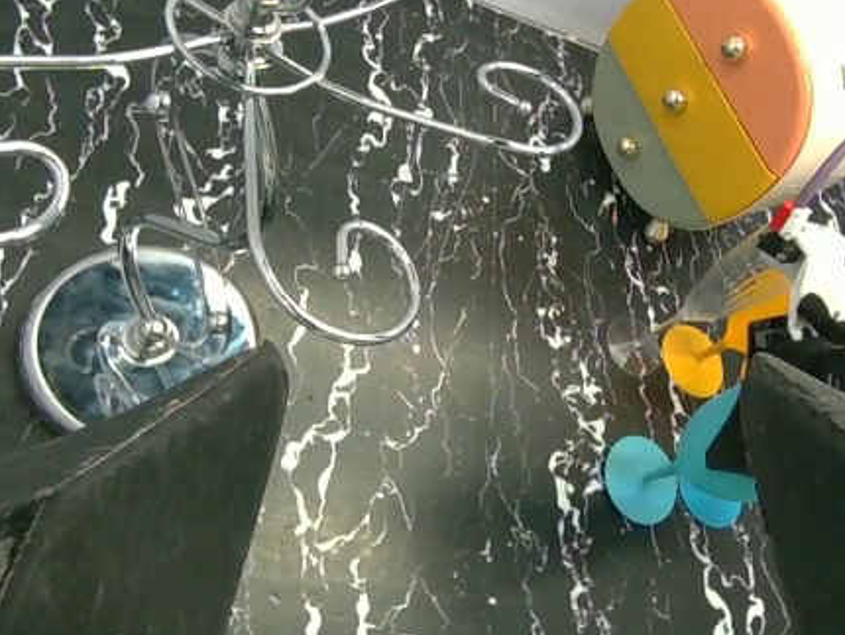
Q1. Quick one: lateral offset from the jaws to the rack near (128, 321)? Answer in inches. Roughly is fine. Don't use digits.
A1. left ten inches

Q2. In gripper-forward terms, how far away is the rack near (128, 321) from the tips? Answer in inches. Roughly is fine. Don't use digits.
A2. eight inches

